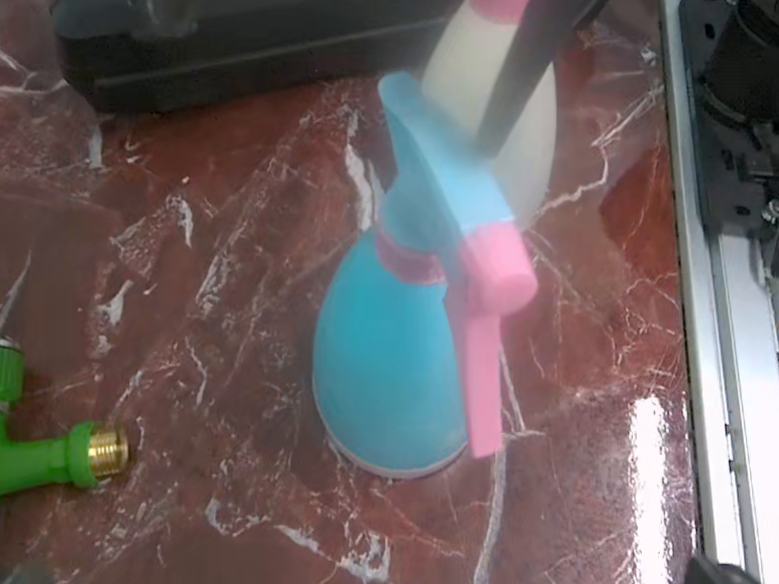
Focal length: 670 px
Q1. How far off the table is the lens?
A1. Around 0.330 m.

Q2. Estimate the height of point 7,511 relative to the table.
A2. Around 0.000 m.

